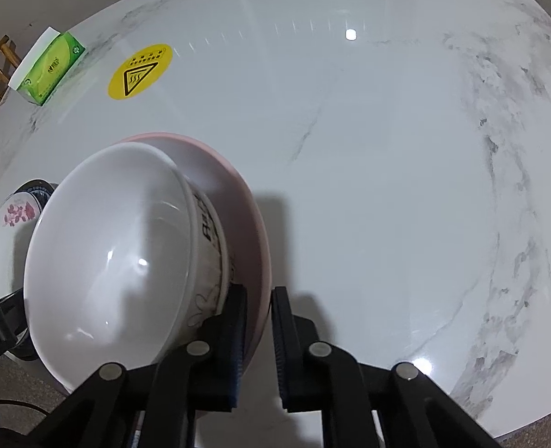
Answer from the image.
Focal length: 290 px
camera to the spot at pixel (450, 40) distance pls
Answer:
I'd estimate 22.0 cm.
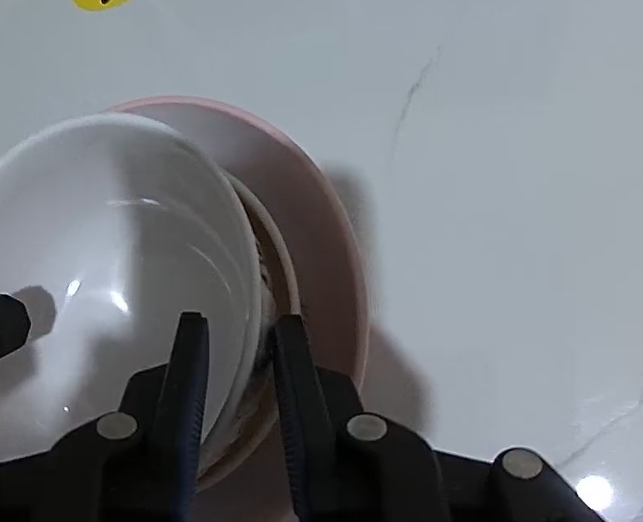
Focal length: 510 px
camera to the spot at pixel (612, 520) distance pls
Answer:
I'd estimate 16.6 cm.
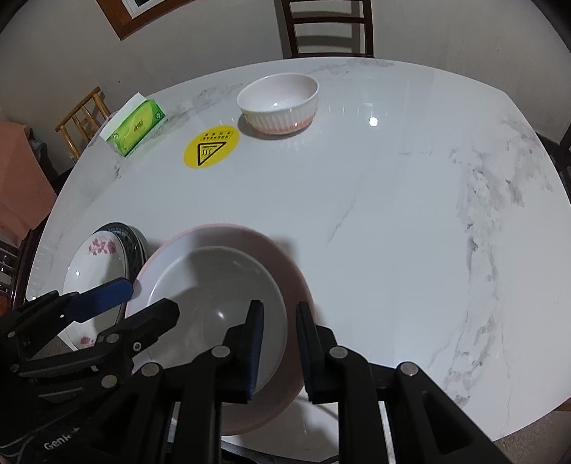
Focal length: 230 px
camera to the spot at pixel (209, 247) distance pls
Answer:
I'd estimate 16.8 cm.
